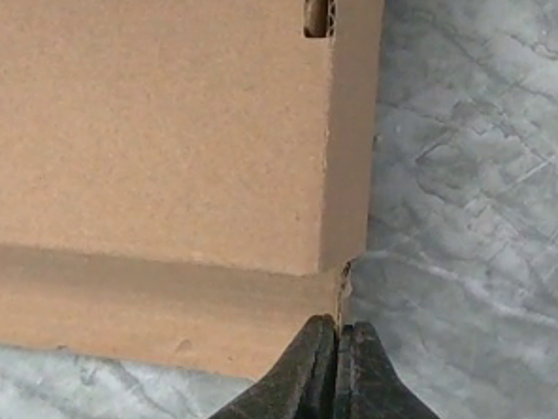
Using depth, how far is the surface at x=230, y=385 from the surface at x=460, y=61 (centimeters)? about 9.4cm
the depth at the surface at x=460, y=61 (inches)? about 6.2in
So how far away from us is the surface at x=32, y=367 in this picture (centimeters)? about 19.9cm
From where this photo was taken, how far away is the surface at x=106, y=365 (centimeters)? about 19.2cm
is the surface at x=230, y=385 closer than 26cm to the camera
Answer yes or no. yes
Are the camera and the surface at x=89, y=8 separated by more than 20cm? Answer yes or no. no
